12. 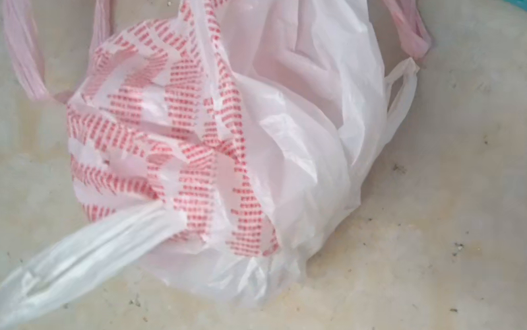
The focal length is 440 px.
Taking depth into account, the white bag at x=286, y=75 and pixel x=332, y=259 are 0.121 m apart.
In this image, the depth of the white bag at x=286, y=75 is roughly 0.225 m.
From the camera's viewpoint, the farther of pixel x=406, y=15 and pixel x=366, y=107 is pixel x=406, y=15.
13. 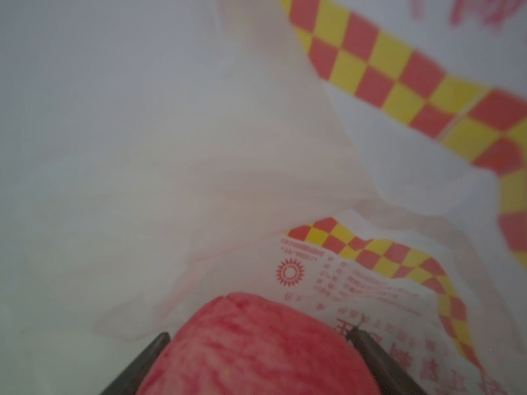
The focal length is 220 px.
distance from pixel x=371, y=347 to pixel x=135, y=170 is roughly 0.159 m
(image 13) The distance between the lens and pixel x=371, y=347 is 0.077 m.
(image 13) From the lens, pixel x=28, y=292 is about 0.128 m away.
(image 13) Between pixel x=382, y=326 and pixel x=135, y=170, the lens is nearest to pixel x=382, y=326.
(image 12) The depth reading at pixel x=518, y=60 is 0.265 m.
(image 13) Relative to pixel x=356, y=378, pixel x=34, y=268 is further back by 0.071 m.
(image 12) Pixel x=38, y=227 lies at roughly 0.380 m from the camera.
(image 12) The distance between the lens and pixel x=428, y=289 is 0.258 m.
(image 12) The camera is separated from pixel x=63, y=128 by 0.396 m.
